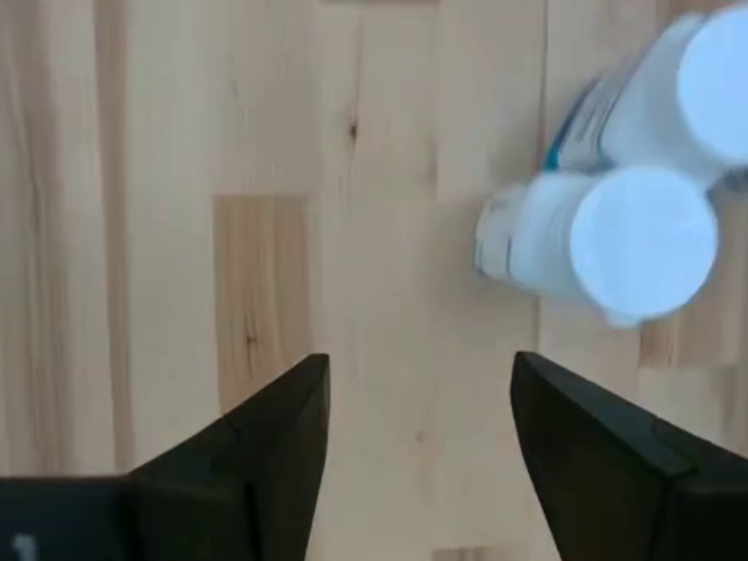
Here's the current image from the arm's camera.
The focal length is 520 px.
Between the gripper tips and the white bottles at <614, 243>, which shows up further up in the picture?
the white bottles at <614, 243>

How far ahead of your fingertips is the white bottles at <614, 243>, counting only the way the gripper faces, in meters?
0.025 meters

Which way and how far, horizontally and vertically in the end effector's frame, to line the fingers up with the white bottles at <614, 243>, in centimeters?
4.7 centimeters right; 2.2 centimeters up

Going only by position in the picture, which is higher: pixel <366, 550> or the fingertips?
the fingertips

